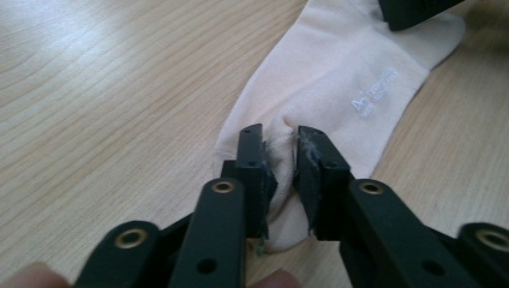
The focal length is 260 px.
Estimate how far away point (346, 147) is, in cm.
10.4
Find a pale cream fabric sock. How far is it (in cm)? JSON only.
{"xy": [337, 78], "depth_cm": 12.0}
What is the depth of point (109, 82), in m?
0.125
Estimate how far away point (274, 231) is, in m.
0.087
